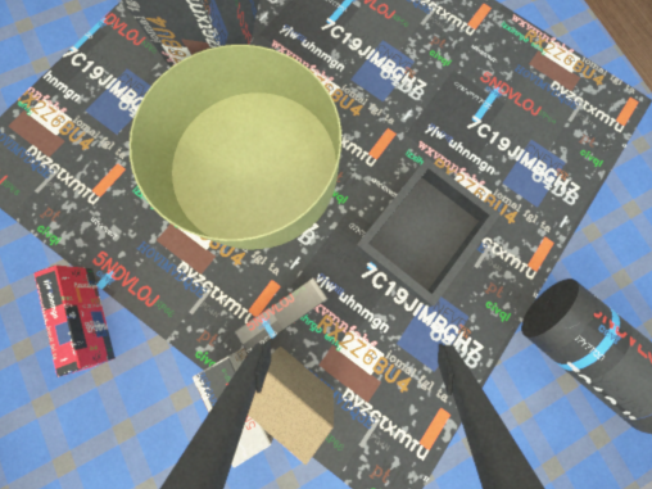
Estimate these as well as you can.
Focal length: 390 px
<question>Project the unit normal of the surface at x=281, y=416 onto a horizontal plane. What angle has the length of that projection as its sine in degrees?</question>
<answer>~0 deg.</answer>
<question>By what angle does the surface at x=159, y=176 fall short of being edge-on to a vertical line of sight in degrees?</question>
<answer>~2 deg.</answer>
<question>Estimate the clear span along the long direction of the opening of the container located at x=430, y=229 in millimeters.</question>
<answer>~76 mm.</answer>
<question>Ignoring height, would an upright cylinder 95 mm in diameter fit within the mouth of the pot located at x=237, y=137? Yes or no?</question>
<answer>Yes.</answer>
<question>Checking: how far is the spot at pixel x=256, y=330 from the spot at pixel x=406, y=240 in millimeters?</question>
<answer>~134 mm.</answer>
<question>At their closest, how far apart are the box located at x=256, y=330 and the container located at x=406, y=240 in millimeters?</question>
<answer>~40 mm.</answer>
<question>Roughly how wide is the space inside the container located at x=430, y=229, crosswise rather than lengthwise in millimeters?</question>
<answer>~59 mm.</answer>
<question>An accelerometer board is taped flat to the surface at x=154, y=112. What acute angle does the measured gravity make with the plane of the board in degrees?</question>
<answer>~2 deg.</answer>
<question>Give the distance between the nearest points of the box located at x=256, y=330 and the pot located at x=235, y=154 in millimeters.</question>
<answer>~35 mm.</answer>
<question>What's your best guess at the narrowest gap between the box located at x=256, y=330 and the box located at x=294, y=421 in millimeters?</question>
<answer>~8 mm.</answer>
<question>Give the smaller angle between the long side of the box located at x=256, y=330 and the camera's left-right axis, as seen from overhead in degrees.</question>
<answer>~34 deg.</answer>
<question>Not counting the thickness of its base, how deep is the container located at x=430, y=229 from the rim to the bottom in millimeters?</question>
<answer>~24 mm.</answer>
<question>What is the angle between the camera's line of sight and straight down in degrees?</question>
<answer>~7 deg.</answer>
